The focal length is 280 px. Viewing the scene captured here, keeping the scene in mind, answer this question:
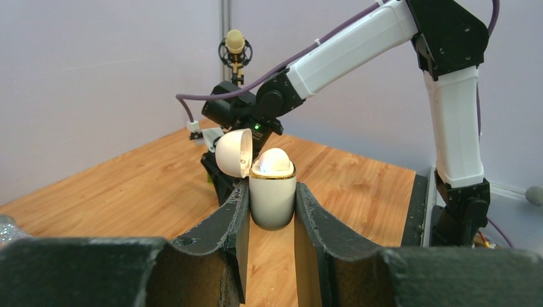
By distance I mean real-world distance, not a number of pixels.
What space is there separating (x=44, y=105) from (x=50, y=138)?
7.2cm

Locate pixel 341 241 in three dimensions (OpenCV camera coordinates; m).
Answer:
(0.018, 0.024, 0.076)

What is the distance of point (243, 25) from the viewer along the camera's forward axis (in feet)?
2.97

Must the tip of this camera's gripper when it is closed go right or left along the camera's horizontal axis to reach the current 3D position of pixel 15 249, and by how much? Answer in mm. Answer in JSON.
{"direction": "left", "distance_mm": 30}

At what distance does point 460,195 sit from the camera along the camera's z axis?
17.77 inches

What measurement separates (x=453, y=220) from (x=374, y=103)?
0.41m

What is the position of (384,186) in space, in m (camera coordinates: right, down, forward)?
(0.270, 0.076, 0.691)

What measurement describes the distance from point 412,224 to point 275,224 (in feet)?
1.79

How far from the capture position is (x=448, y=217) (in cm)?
50.0

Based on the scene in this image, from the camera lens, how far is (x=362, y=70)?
30.76 inches

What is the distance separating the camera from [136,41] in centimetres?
68.5

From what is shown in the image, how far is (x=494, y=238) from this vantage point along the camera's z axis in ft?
1.80

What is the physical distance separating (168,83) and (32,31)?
32.9 centimetres

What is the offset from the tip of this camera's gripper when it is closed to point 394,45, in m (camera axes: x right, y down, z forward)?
(0.161, -0.168, 0.221)

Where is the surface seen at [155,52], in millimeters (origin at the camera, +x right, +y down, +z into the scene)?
(-326, -282, 743)

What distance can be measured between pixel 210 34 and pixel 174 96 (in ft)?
0.80

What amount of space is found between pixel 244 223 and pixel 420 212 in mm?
623

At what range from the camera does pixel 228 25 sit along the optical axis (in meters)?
0.92

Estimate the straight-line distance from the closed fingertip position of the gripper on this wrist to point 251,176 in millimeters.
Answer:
27

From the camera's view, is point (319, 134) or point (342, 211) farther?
point (319, 134)

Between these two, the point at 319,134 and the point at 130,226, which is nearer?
the point at 130,226

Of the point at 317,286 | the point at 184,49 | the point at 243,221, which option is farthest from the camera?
the point at 184,49

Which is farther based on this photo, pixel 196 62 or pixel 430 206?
pixel 196 62

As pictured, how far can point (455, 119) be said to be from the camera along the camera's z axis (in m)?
0.40

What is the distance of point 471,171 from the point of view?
0.43 meters

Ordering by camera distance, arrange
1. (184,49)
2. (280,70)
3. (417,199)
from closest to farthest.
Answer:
(280,70) < (417,199) < (184,49)

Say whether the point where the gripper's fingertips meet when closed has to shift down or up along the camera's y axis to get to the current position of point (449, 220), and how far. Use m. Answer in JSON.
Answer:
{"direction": "down", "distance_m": 0.100}
